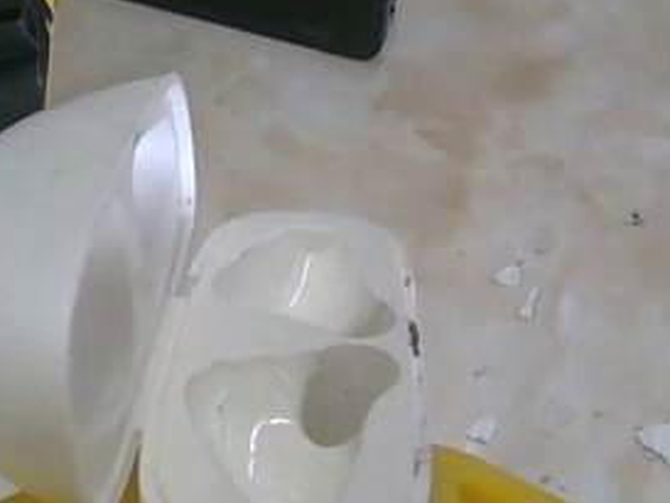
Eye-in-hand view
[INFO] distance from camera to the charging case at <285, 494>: 0.07 m
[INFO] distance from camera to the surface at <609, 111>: 0.30 m
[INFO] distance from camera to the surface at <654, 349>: 0.25 m
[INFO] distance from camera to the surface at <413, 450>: 0.07 m
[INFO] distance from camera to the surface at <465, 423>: 0.23 m
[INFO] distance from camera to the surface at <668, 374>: 0.24 m
